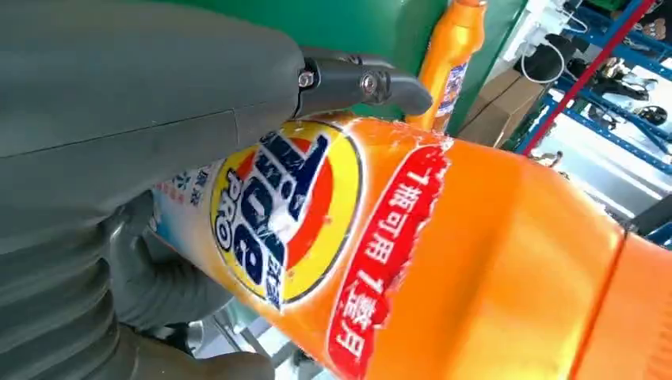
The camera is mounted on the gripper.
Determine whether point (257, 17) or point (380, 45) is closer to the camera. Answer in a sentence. Point (257, 17) is nearer the lens.
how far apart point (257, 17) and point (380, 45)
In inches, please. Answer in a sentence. I'd say 8 inches.
